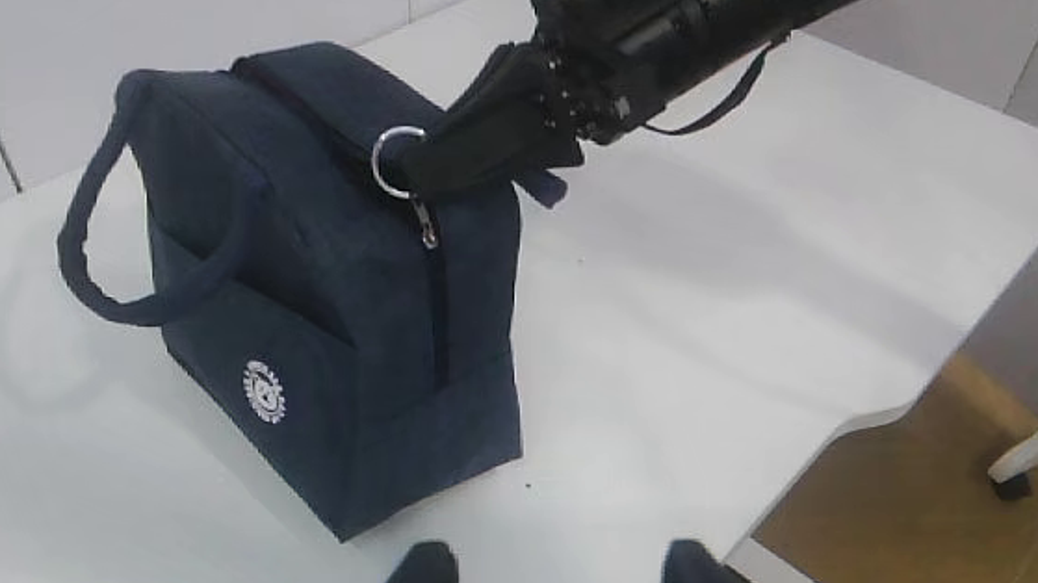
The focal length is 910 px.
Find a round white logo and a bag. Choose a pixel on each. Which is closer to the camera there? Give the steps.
Round white logo: at (262, 385), depth ≈ 47.7 cm
Bag: at (337, 310), depth ≈ 41.5 cm
Compare the depths: 41.5 < 47.7
Answer: bag
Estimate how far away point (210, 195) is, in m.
0.429
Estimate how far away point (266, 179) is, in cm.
40.7
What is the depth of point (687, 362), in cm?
60.2
